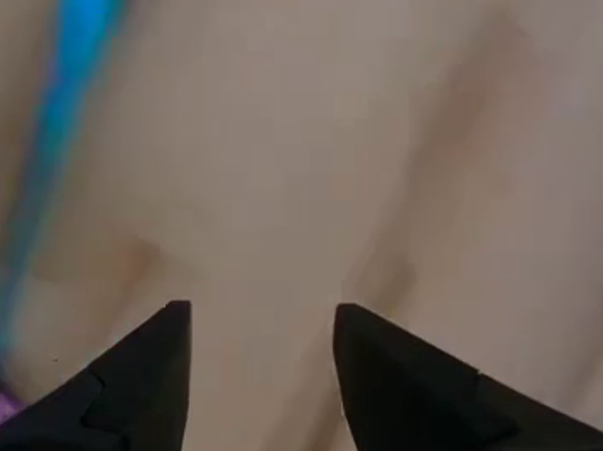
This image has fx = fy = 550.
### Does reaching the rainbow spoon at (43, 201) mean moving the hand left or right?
left

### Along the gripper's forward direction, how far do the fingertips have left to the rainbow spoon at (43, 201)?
6.5 centimetres

